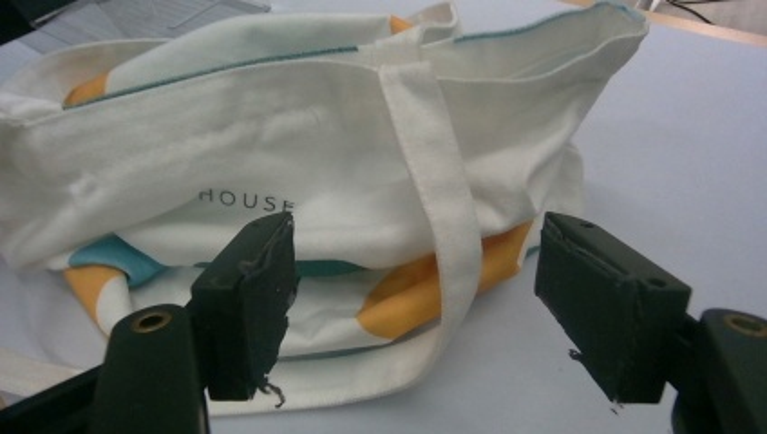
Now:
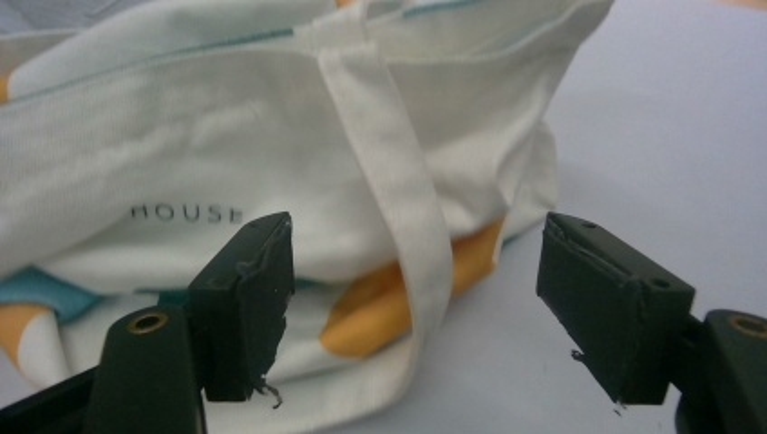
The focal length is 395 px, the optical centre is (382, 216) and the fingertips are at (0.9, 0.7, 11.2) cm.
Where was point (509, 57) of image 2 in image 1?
[545, 81]
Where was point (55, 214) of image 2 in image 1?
[143, 189]
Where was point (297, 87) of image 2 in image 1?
[356, 96]
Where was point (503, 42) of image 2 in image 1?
[541, 69]
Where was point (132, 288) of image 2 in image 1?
[193, 262]
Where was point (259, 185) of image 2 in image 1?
[314, 180]
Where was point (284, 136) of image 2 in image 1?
[340, 138]
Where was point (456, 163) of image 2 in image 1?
[492, 171]
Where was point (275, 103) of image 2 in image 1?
[335, 109]
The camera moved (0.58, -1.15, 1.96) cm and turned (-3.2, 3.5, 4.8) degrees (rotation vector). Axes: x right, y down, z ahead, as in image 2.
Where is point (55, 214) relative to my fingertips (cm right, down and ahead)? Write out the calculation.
Same point in image 1: (143, 189)
Lens distortion: small
With the camera's turn undone = (143, 189) rotated by (3.2, -3.5, -4.8) degrees = (105, 187)
Parallax in x = 105 - 55 = 50 px
Pixels from centre = 105 - 382 = -277 px
Depth = (focal length · move right - pixels from centre · move ahead) / parallax = (395 · 0.58 - (-277) · 1.96) / 50 = (229.1 - (-542.92)) / 50 = 772.02 / 50 = 15.4 cm
Right of the camera ≈ -12.9 cm
Down from the camera ≈ -0.1 cm
From the fingertips = (right, down, depth) - fingertips = (-12.9, -0.1, 15.4) - (0.9, 0.7, 11.2) = (-13.8, -0.8, 4.2) cm
Between the fingers? no
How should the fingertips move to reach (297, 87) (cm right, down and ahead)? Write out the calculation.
Same point in image 1: (356, 96)
Lens distortion: small
With the camera's turn undone = (356, 96) rotated by (3.2, -3.5, -4.8) degrees = (320, 74)
Parallax in x = 320 - 297 = 23 px
Pixels from centre = 320 - 382 = -62 px
Depth = (focal length · move right - pixels from centre · move ahead) / parallax = (395 · 0.58 - (-62) · 1.96) / 23 = (229.1 - (-121.52)) / 23 = 350.62 / 23 = 15.2 cm
Right of the camera = (x - centre x) · depth / focal length = (297 - 382) · 15.2 / 395 = -3.3 cm
Down from the camera = (y - centre y) · depth / focal length = (87 - 216) · 15.2 / 395 = -5.0 cm
From the fingertips = (right, down, depth) - fingertips = (-3.3, -5.0, 15.2) - (0.9, 0.7, 11.2) = (-4.2, -5.7, 4.0) cm
Between the fingers? no
